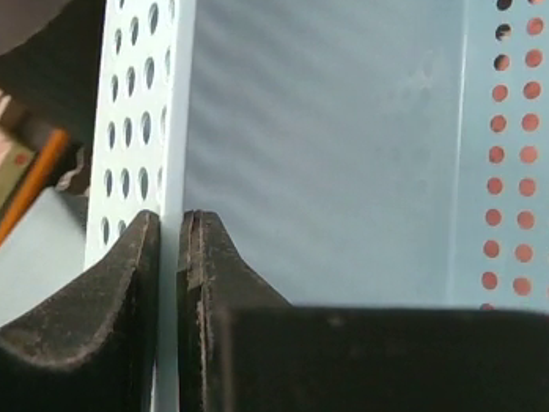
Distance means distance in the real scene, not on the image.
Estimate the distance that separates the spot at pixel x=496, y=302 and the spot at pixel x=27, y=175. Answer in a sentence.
Measured point to point, the spot at pixel x=496, y=302 and the spot at pixel x=27, y=175 are 0.57 m apart.
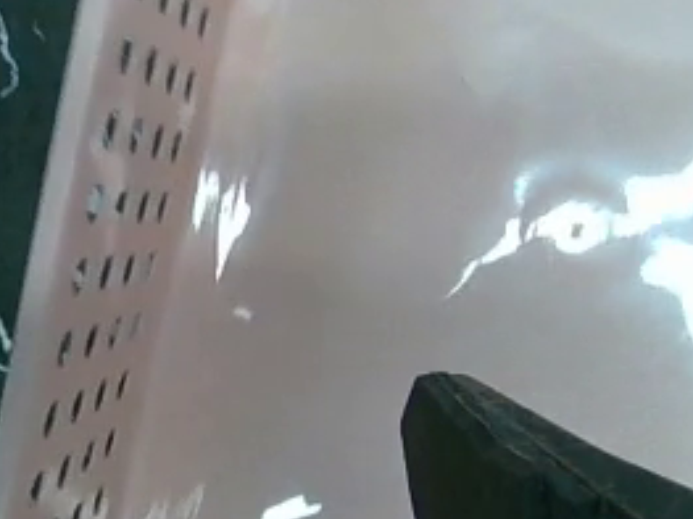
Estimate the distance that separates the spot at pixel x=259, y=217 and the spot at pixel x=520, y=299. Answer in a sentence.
Measured point to point, the spot at pixel x=259, y=217 and the spot at pixel x=520, y=299 are 0.07 m apart.
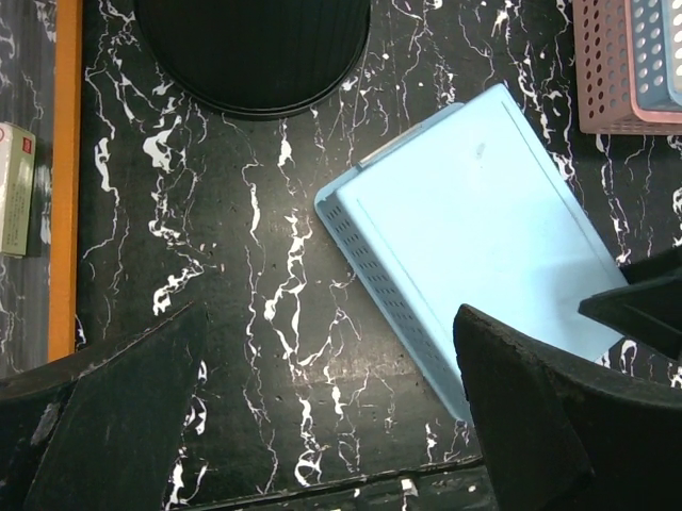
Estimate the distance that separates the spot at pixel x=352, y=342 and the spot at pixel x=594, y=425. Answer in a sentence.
Measured point to point, the spot at pixel x=352, y=342 and the spot at pixel x=594, y=425 are 0.37 m apart.
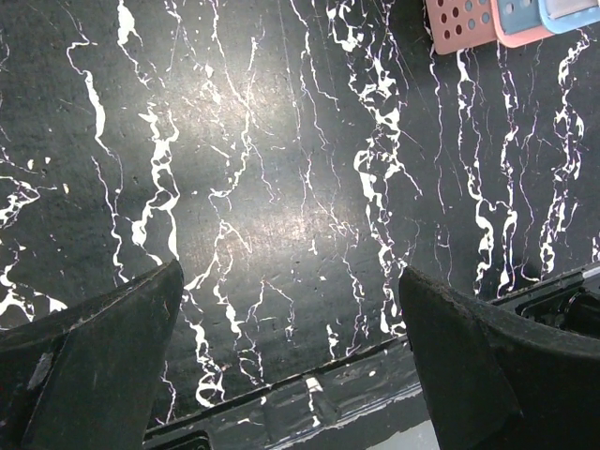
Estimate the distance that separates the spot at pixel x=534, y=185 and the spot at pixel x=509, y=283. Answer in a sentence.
Measured point to point, the spot at pixel x=534, y=185 and the spot at pixel x=509, y=283 are 0.13 m apart.
